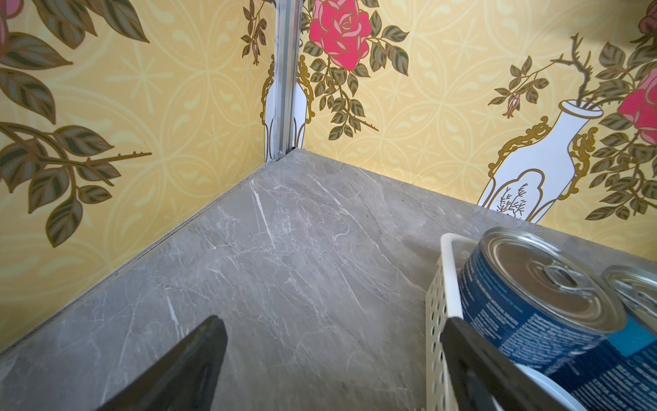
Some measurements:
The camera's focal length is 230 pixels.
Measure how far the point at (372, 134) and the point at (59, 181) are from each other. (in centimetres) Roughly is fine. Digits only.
47
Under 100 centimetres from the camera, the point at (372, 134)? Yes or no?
yes
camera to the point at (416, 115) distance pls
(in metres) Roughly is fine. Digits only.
0.47
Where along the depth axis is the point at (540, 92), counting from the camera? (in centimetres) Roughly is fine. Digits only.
40
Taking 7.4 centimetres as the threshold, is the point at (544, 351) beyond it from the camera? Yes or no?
yes
